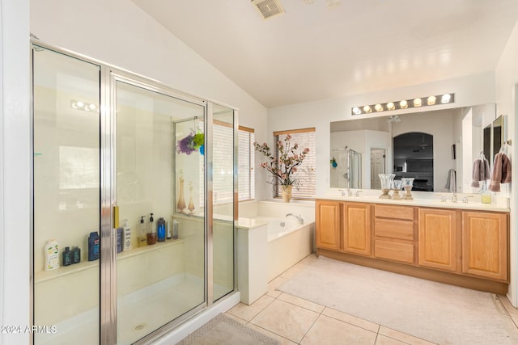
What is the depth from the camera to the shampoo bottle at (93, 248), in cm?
176.6
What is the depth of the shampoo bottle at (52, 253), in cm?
165.2
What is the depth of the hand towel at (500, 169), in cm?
238.3
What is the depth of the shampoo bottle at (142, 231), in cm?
230.7
